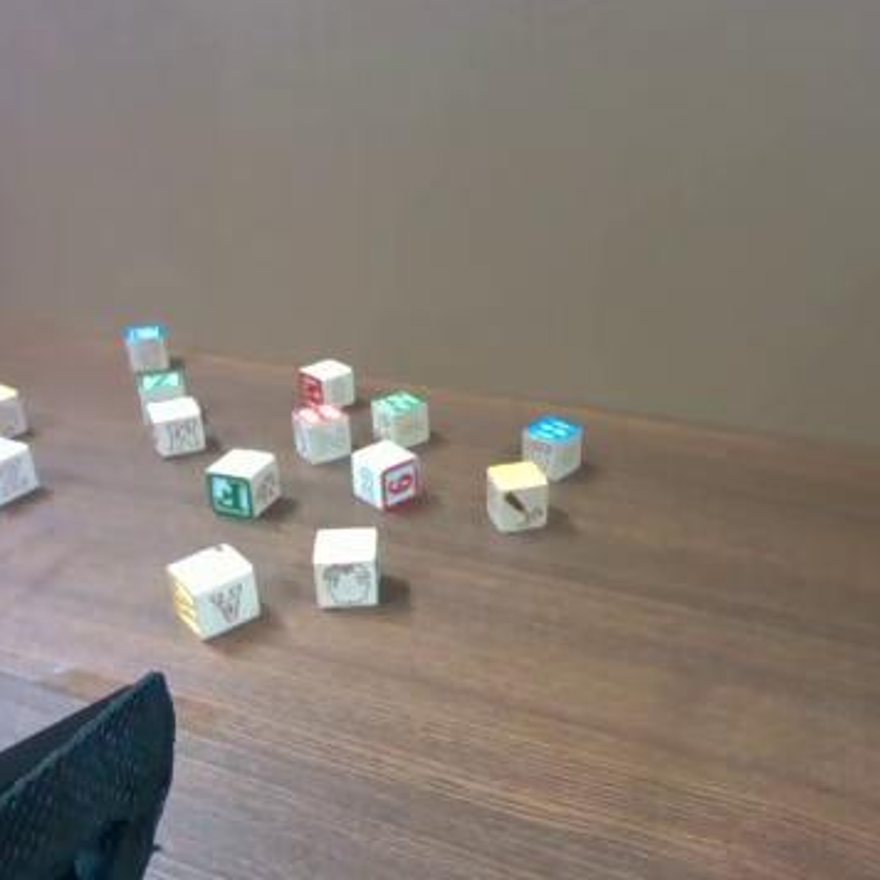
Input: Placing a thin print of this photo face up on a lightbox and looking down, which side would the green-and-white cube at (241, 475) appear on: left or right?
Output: left
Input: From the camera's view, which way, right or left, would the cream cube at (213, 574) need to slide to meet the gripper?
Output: right
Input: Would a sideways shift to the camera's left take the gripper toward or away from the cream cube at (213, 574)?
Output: toward
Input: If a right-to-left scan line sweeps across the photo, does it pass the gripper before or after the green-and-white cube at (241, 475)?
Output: before
